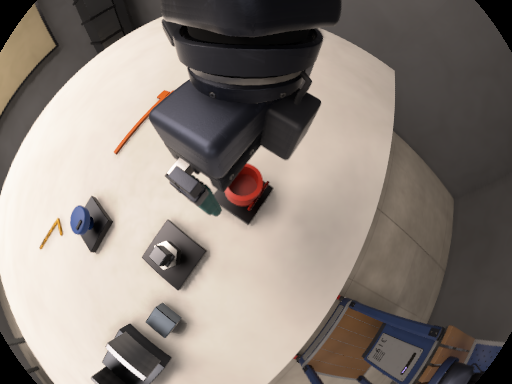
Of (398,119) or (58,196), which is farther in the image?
(398,119)

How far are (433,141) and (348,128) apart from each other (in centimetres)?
184.3

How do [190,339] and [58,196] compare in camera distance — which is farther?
[58,196]

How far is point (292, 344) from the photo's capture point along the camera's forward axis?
10.22 inches

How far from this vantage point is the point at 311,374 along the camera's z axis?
550 millimetres

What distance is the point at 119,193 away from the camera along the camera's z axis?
0.330 metres

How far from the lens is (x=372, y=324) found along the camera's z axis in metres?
0.740

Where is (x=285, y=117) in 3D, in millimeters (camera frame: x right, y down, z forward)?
(15, -37, 82)

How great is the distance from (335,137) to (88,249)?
70.5 centimetres

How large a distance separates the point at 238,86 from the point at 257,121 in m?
0.022

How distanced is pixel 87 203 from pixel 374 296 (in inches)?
65.07

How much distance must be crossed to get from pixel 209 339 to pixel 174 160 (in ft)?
1.286

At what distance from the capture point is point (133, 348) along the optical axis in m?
0.172

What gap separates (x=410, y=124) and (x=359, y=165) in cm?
173.7

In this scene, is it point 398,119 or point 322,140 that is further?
point 398,119

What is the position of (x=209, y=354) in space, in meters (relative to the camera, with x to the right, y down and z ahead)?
(-0.095, 0.332, 0.241)

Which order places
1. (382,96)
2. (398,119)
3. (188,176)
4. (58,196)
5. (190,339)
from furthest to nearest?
(398,119)
(382,96)
(58,196)
(190,339)
(188,176)

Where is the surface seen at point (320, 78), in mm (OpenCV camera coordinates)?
(229, -403, 504)

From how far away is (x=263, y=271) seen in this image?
1.011ft

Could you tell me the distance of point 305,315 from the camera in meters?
0.283

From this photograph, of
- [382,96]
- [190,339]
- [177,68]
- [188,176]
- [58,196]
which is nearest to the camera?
[188,176]

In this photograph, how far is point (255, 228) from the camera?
0.333 metres

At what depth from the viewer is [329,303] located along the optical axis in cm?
29.2
